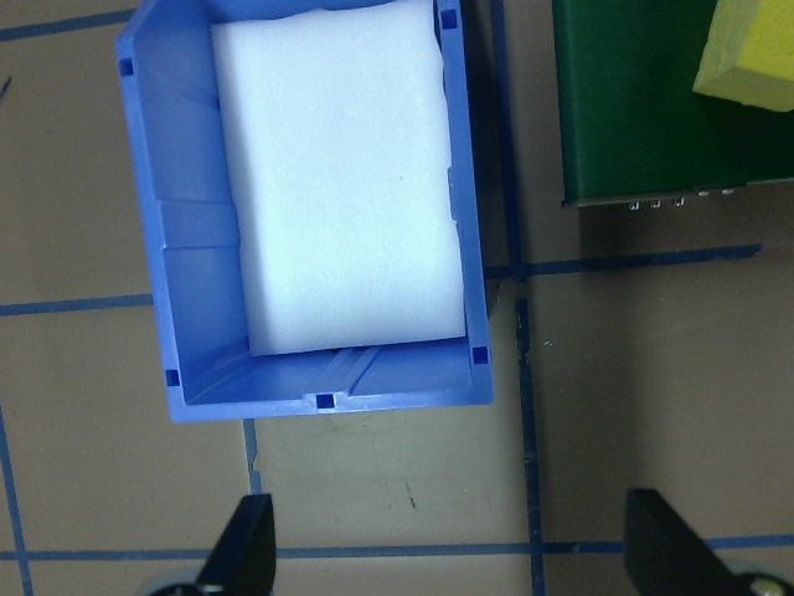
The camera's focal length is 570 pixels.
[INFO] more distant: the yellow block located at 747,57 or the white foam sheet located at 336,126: the white foam sheet
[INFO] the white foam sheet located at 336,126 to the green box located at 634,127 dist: 209 mm
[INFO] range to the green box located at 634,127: 369 mm
